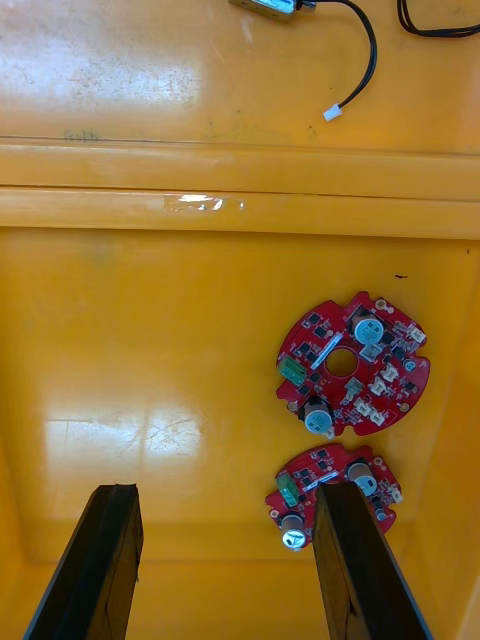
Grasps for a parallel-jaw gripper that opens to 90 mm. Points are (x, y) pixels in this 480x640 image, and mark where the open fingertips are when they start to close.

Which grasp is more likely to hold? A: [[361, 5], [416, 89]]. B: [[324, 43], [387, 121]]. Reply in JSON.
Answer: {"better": "B", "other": "slips"}

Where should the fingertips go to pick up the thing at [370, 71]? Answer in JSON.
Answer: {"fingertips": [[309, 62], [399, 112]]}

